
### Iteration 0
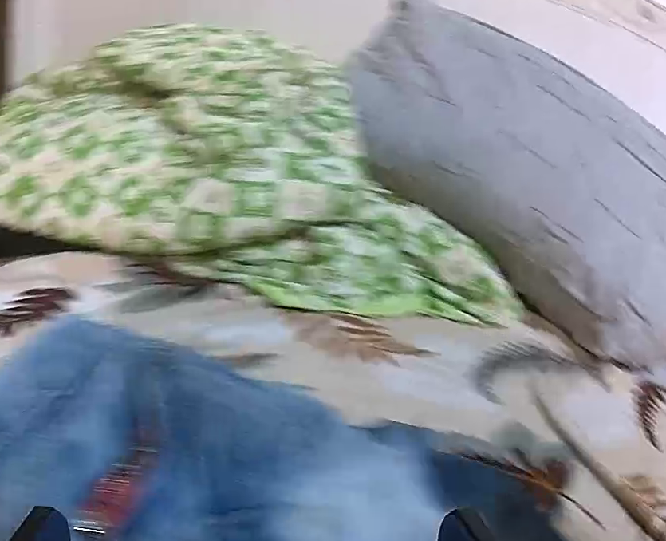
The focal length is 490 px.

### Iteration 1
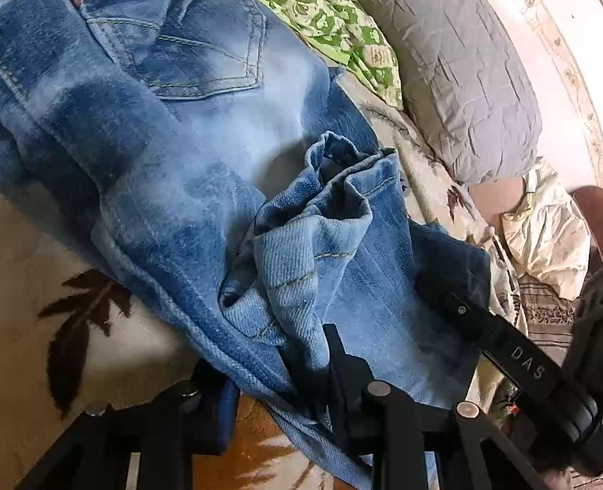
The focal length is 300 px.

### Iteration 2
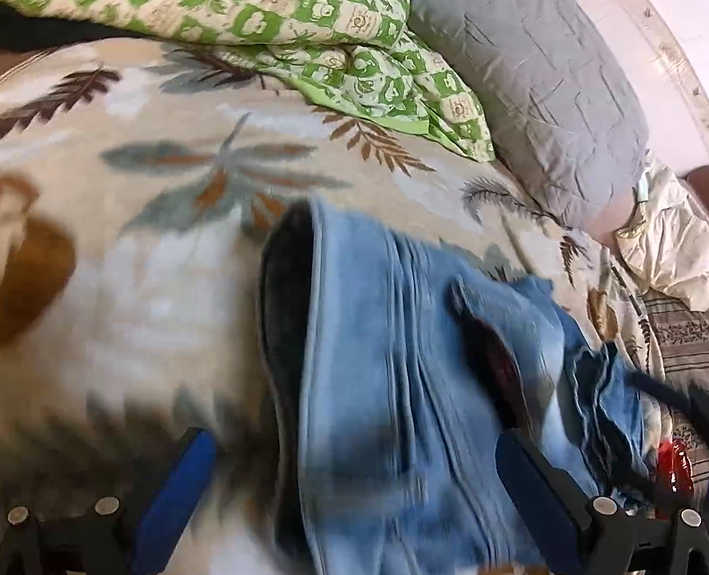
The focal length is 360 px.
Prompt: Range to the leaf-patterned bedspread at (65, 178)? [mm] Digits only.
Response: 152

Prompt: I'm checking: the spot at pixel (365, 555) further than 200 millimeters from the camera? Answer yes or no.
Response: no

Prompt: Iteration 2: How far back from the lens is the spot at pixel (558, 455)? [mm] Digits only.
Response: 222

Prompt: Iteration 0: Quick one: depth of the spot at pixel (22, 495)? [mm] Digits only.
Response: 156

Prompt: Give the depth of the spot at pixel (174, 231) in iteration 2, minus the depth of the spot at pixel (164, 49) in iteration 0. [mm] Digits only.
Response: -409

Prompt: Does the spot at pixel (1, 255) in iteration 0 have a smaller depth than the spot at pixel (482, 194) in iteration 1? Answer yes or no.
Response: yes

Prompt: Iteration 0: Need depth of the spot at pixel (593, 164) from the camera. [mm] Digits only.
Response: 564

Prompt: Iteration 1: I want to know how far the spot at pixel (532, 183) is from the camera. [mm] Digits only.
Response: 653

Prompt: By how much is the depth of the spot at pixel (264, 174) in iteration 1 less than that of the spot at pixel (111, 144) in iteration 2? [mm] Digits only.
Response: 33

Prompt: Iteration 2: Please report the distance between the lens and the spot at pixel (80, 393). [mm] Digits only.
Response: 112

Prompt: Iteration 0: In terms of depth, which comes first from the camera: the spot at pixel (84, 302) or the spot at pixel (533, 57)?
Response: spot at pixel (84, 302)

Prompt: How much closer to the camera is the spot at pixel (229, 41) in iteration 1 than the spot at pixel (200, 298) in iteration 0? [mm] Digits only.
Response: 311

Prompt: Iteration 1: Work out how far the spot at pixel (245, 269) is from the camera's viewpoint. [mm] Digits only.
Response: 93

